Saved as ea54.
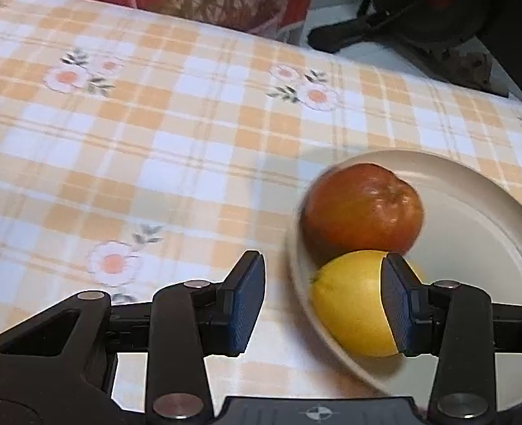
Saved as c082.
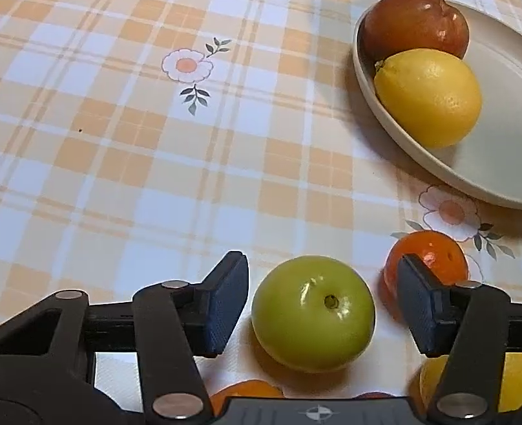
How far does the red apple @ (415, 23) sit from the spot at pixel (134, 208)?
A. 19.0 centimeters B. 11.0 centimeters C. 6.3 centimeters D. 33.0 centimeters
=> A. 19.0 centimeters
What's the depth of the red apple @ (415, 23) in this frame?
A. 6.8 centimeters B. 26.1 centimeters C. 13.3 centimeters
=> B. 26.1 centimeters
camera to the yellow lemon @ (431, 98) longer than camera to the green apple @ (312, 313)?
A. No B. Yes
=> B. Yes
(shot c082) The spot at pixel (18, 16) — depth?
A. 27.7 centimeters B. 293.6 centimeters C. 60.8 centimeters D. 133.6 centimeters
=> A. 27.7 centimeters
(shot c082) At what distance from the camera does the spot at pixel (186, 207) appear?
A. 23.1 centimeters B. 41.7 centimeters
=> A. 23.1 centimeters
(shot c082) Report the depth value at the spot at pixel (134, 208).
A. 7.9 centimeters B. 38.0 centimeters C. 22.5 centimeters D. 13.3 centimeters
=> C. 22.5 centimeters
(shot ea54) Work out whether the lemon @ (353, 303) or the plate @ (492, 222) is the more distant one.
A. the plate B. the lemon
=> A. the plate
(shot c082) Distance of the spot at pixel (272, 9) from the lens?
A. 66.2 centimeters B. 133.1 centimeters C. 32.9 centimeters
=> C. 32.9 centimeters
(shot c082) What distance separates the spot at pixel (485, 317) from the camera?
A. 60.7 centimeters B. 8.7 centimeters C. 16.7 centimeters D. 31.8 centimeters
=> B. 8.7 centimeters
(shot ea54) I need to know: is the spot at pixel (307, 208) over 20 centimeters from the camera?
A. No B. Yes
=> B. Yes
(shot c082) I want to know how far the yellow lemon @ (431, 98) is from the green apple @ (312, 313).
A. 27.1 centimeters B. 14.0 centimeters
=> B. 14.0 centimeters
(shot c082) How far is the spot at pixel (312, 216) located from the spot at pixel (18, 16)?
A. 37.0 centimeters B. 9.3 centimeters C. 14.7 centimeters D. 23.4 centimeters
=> D. 23.4 centimeters
